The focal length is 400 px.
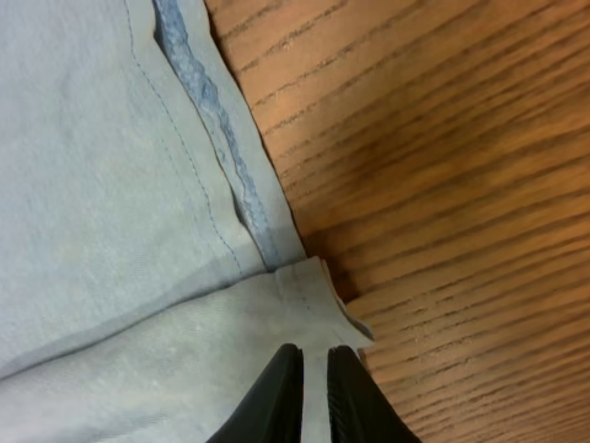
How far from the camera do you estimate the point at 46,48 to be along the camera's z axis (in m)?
0.133

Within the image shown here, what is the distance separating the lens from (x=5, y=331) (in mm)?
164

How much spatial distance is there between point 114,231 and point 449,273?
0.396 feet

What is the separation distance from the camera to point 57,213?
14.8 cm

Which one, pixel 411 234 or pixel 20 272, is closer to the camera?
pixel 411 234

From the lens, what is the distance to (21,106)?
139mm

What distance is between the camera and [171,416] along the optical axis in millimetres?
166

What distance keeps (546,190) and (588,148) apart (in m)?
0.018

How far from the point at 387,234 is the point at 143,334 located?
0.100m

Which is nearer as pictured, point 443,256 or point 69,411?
point 443,256

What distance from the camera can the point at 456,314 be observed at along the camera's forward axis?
14.1 cm

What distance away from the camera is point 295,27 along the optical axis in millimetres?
123

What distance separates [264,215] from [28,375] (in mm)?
121

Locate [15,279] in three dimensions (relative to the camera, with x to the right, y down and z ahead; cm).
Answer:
(-10.7, 2.2, 15.8)

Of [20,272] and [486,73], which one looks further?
[20,272]

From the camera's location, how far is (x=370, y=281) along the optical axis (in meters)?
0.142

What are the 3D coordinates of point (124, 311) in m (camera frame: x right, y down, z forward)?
(-0.065, 0.035, 0.156)

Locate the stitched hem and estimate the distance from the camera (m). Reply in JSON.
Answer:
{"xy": [200, 123], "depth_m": 0.134}
